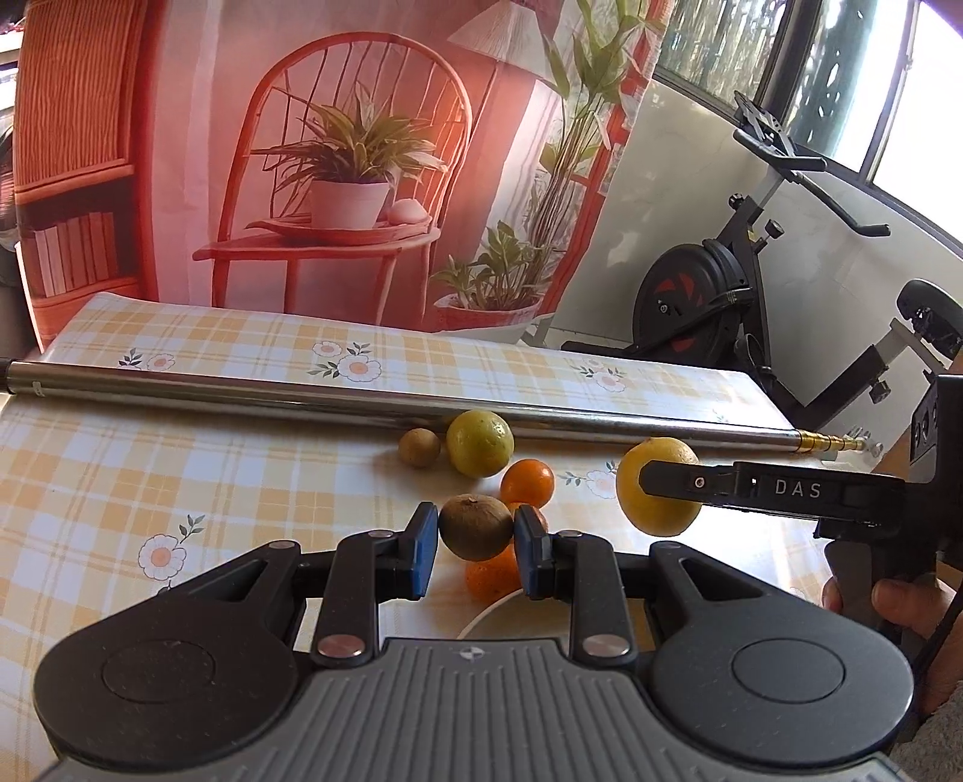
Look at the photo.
Question: What is the distance between the camera and the exercise bike? Report lengths in centimeters. Leave out the unit.
Answer: 116.2

Question: Tell me the width of the lemon @ (479, 441) in the real world. Report lengths in centimeters. Leave out the unit.
Answer: 4.6

Question: Report the point-to-point distance between the small orange @ (529, 479) and the plate @ (513, 617). Report lengths in centimeters. Leave out the unit.
Answer: 9.9

